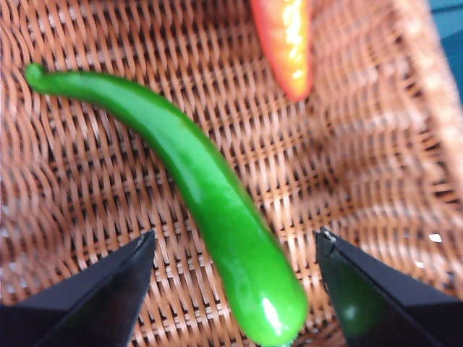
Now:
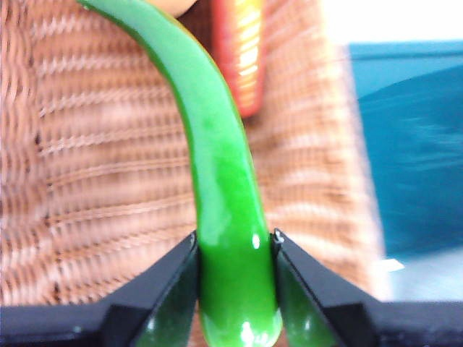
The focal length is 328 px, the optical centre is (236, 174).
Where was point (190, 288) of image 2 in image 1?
on the gripper
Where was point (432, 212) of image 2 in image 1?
out of view
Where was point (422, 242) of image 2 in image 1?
out of view
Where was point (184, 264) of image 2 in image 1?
on the gripper
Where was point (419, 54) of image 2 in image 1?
out of view
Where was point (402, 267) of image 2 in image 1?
out of view
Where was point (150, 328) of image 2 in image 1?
on the gripper
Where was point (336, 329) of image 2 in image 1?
on the gripper
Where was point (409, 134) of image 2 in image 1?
out of view
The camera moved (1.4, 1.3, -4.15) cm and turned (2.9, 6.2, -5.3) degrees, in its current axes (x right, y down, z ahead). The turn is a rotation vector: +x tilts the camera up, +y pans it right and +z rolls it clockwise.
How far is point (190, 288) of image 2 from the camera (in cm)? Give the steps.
Match in image 1: it moves with the camera, so can't triangulate
Depth ≈ 10.9 cm
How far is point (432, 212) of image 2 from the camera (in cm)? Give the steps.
Match in image 1: out of view, so can't triangulate
Depth ≈ 25.7 cm
